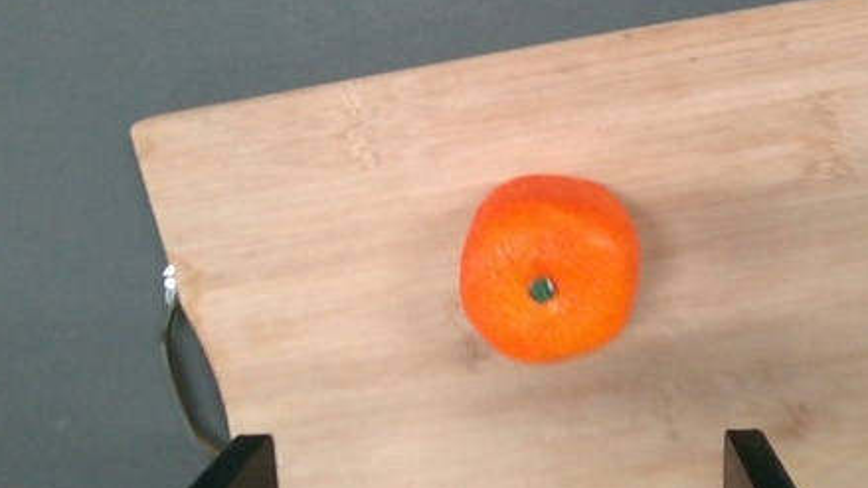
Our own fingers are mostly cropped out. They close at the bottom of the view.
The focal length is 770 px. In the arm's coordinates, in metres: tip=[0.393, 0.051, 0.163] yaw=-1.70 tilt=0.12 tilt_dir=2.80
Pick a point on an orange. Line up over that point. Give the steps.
Orange: at (552, 257)
Going straight down, the gripper lands at: (528, 313)
Error right in the image: about 0.009 m
Error up in the image: about 0.019 m
Image right, in the arm's axes = (cos(yaw), sin(yaw)) = (cos(-1.70), sin(-1.70)) = (-0.129, -0.992)
Image up, in the arm's axes = (-sin(yaw), cos(yaw)) = (0.992, -0.129)
Move = error right * image right + error up * image up = 0.009 * (-0.129, -0.992) + 0.019 * (0.992, -0.129) = (0.018, -0.011) m
Goal = tip + move = (0.393, 0.051) + (0.018, -0.011) = (0.411, 0.040) m
Distance to move = sqrt(0.018^2 + (-0.011)^2) = 0.021 m
Lined up before moving (within 0.02 m)? 0.021 >= 0.02, so no
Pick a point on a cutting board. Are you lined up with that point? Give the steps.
Cutting board: at (785, 145)
Going straight down, the gripper lands at: (528, 313)
Error right in the image: about 0.100 m
Error up in the image: about 0.049 m
Image right, in the arm's axes = (cos(yaw), sin(yaw)) = (cos(-1.70), sin(-1.70)) = (-0.129, -0.992)
Image up, in the arm's axes = (-sin(yaw), cos(yaw)) = (0.992, -0.129)
Move = error right * image right + error up * image up = 0.100 * (-0.129, -0.992) + 0.049 * (0.992, -0.129) = (0.036, -0.106) m
Goal = tip + move = (0.393, 0.051) + (0.036, -0.106) = (0.429, -0.055) m
Distance to move = sqrt(0.036^2 + (-0.106)^2) = 0.112 m
Lined up (within 0.02 m)? 0.112 >= 0.02, so no
